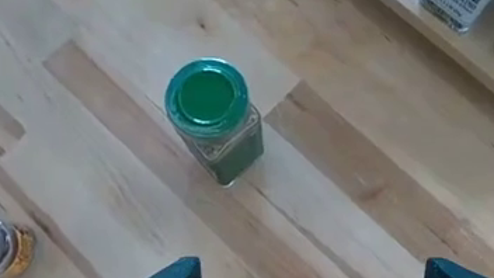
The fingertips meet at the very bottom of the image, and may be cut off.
Prompt: Can you confirm the green-lidded jar near 212,113 lies to the right of the end effector?
Response: No

Prompt: vertical offset of the green-lidded jar near 212,113 from the tool axis in the gripper's frame in cm? Digits only. Count up as positive.
Response: 1.4

